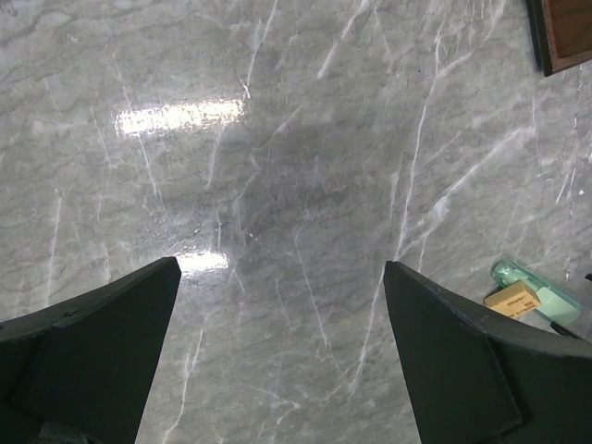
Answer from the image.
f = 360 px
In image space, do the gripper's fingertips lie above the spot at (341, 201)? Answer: no
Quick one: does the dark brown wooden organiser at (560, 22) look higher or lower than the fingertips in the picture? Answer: higher
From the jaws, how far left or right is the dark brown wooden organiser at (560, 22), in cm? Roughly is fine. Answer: right by 18 centimetres
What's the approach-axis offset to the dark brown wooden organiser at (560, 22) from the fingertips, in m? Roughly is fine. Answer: roughly 0.17 metres
